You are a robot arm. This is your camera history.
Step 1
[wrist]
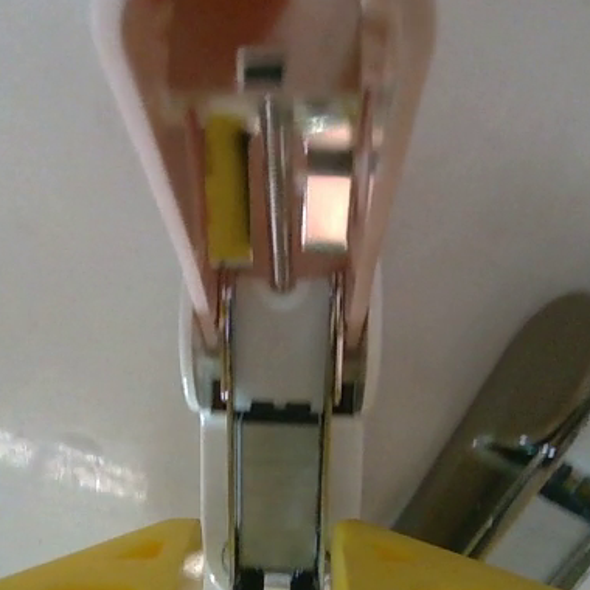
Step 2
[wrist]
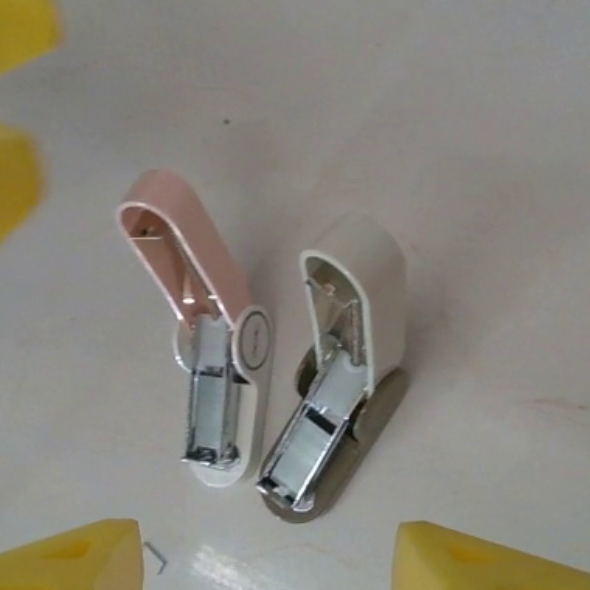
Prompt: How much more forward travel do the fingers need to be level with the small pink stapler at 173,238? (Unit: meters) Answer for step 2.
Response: 0.117 meters more.

